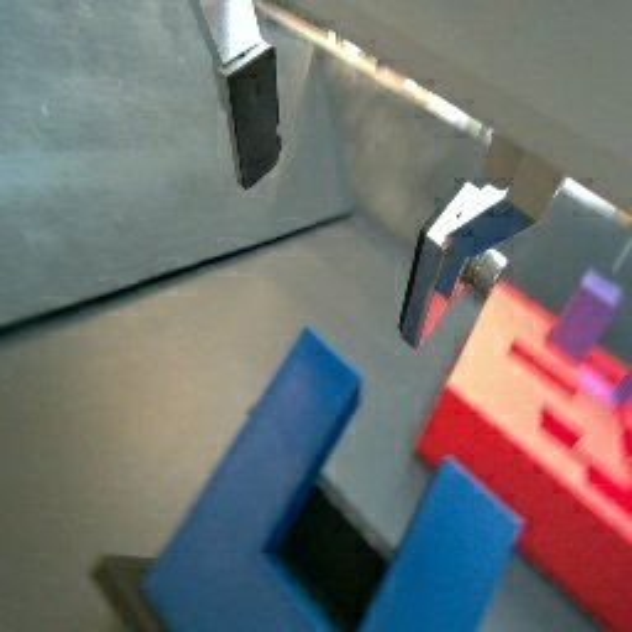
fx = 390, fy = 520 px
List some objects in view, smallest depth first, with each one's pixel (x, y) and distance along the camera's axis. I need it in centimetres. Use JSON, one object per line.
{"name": "blue U-shaped block", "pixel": [223, 571], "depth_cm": 14.1}
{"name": "red block with slots", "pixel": [517, 411], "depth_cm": 27.2}
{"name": "purple block", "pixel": [596, 299], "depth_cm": 34.8}
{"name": "purple block", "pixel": [596, 386], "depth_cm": 37.4}

